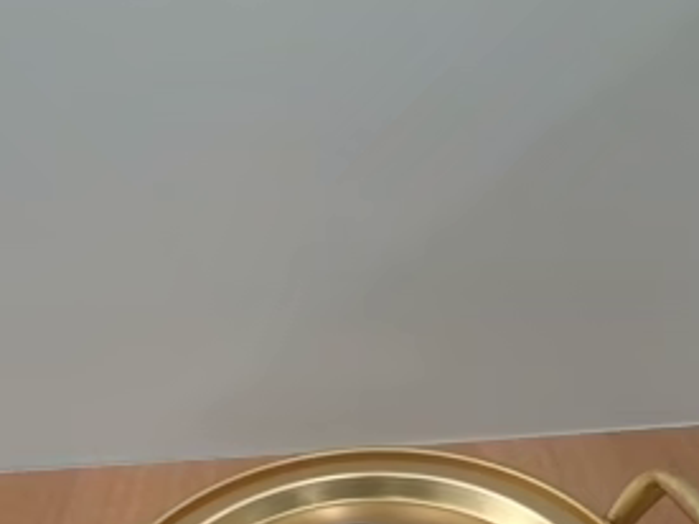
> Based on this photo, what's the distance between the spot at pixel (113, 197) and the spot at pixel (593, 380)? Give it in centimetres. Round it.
23
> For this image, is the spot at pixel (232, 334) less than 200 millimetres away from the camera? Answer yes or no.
No.
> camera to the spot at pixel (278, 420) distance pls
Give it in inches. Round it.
18
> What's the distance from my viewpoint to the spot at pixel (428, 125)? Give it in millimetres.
408
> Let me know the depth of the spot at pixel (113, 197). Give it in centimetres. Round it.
41
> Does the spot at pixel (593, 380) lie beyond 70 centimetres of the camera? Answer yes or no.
No.
